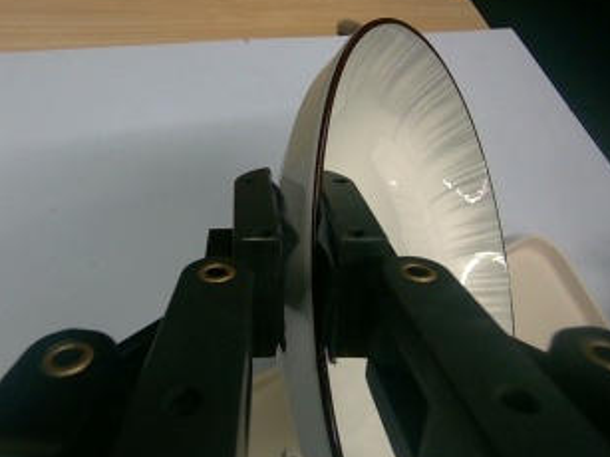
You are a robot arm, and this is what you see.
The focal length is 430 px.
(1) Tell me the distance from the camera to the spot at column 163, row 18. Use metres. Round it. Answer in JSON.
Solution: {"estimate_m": 0.33}
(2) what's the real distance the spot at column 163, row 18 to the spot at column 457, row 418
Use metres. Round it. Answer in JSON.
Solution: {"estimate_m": 0.36}
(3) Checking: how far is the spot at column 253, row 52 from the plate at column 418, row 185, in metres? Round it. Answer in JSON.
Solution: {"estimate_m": 0.20}
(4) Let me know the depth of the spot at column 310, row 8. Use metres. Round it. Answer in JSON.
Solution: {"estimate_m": 0.42}
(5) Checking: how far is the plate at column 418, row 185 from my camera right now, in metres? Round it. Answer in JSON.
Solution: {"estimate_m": 0.21}
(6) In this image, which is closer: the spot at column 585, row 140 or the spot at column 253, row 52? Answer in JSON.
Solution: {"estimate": "spot at column 253, row 52"}
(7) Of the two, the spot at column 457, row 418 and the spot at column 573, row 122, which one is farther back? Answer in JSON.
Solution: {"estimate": "spot at column 573, row 122"}
